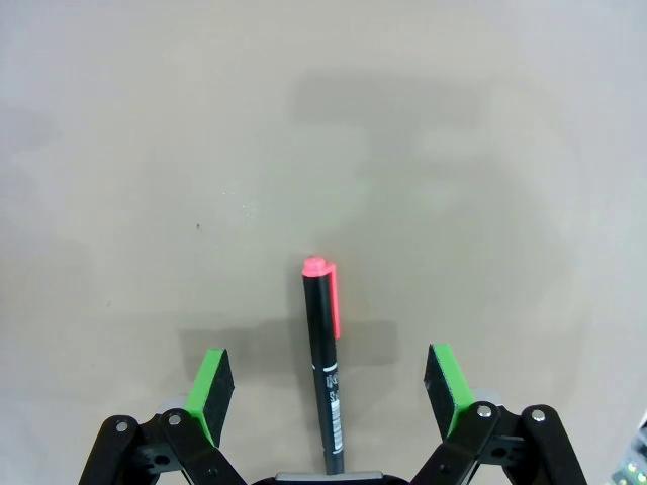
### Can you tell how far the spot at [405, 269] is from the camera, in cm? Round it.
Approximately 15 cm.

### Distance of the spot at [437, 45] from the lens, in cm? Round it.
It's 13 cm away.

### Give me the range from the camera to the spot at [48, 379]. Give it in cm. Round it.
The spot at [48, 379] sits about 16 cm away.

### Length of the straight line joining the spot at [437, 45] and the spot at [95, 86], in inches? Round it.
roughly 6 in

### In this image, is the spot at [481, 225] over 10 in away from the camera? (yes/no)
No.

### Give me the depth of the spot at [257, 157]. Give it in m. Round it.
Somewhere near 0.14 m.

